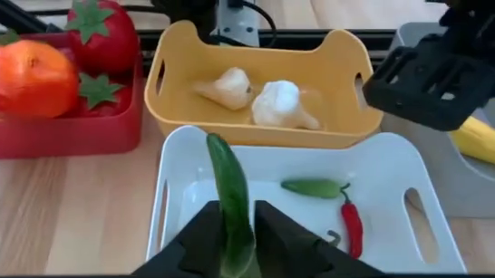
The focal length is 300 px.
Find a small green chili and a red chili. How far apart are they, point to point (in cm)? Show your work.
Small green chili: pixel (314, 186), depth ≈ 28.6 cm
Red chili: pixel (353, 222), depth ≈ 26.6 cm
Offset across the image ≈ 4.2 cm
Depth offset = 28.6 − 26.6 = 2.0 cm
Straight-line distance = √(offset across the image² + depth offset²) = √(4.2² + 2.0²) = 4.7 cm
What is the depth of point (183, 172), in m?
0.27
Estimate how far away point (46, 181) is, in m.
0.30
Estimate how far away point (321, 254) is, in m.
0.07
